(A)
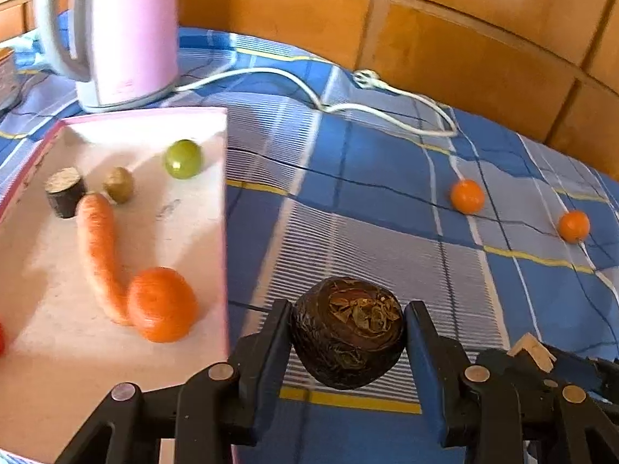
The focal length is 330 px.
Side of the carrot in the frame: left.
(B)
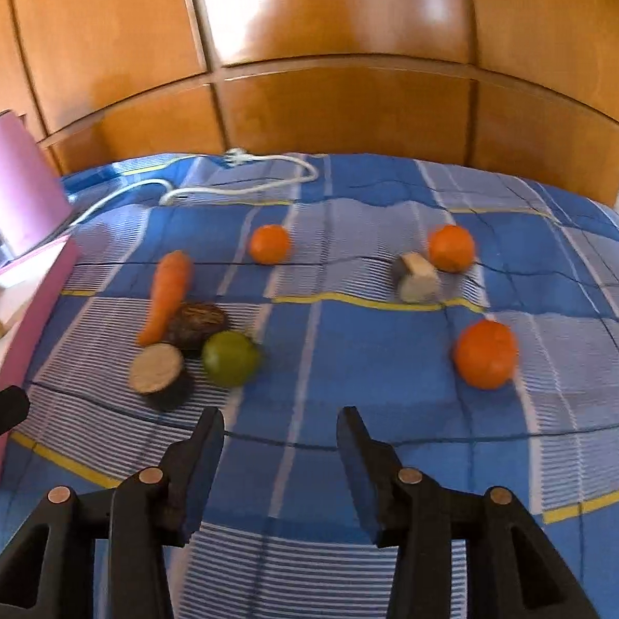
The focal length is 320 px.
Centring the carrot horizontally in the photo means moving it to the right.
